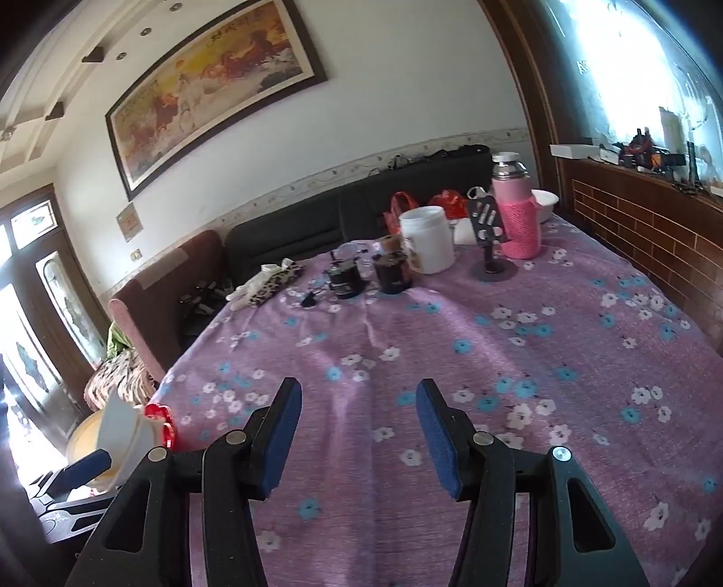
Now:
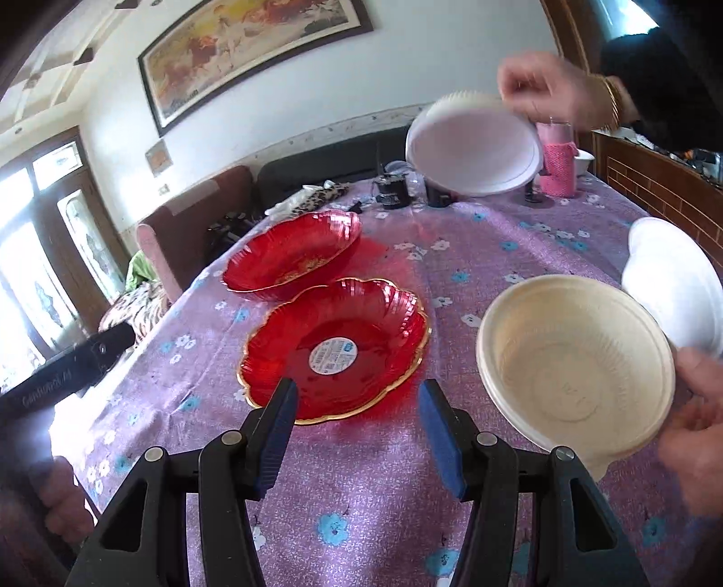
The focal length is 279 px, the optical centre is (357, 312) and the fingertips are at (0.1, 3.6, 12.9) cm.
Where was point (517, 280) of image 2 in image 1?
[466, 399]
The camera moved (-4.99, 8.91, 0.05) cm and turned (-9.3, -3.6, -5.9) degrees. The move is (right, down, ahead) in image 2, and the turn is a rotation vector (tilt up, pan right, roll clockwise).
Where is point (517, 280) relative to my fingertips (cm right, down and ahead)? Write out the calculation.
Match in image 1: (466, 399)
Lens distortion: too large to triangulate
Estimated depth ≈ 25.5 cm
Right of the camera ≈ 16.7 cm
Down from the camera ≈ -3.3 cm
Offset = (right, down, depth) − fingertips = (16.7, -3.3, 25.5) − (0.1, 3.6, 12.9) = (16.6, -6.9, 12.6) cm
Between the fingers? no
